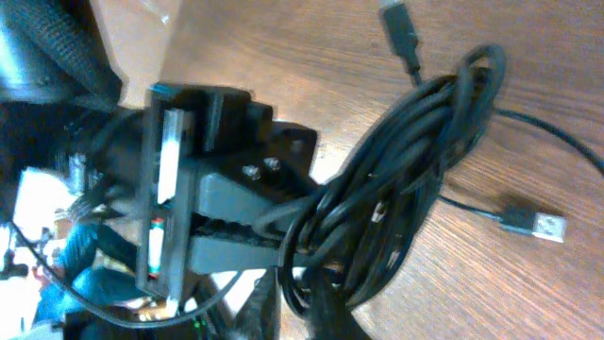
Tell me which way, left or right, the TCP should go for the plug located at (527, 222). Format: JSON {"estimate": "right"}
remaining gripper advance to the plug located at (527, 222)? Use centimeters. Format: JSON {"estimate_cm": 7.6}
